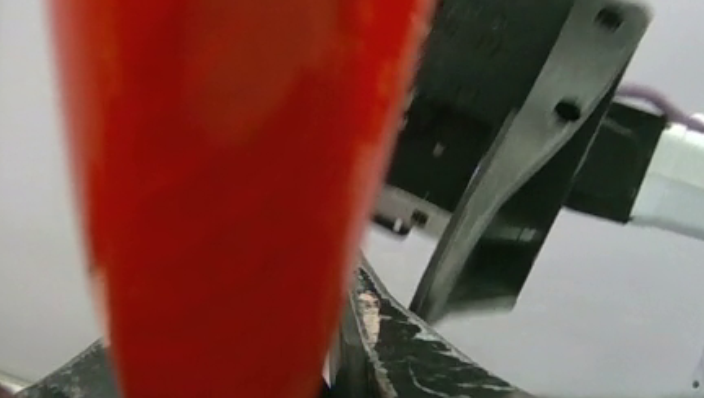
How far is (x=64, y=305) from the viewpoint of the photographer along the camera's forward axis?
0.877 meters

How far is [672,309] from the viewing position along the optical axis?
30.18 inches

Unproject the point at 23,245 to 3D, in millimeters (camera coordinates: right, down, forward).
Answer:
(-421, 60, 869)

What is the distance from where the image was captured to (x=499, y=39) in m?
0.231

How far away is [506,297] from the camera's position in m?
0.227

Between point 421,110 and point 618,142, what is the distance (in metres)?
0.133

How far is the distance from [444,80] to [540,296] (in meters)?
0.589

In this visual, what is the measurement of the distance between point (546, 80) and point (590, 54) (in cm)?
1.5

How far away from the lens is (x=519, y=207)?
222mm

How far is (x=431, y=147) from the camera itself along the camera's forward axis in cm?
24.6

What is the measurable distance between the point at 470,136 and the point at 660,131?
15.0 cm

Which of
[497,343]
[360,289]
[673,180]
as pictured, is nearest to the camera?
[360,289]

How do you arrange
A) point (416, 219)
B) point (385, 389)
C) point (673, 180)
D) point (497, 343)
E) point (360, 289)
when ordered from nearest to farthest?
point (385, 389) → point (360, 289) → point (416, 219) → point (673, 180) → point (497, 343)

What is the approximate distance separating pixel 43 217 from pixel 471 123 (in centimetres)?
75.3

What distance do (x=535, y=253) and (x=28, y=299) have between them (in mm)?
818

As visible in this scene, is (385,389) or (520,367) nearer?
(385,389)

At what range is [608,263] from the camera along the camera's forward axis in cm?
76.6

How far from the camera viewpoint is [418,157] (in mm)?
248

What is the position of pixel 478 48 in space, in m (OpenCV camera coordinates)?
(0.041, -0.050, 0.233)

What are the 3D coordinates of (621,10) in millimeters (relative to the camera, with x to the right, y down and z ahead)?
(79, -56, 214)

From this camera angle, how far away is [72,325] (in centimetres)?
88.1

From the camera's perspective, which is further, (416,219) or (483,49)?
(416,219)
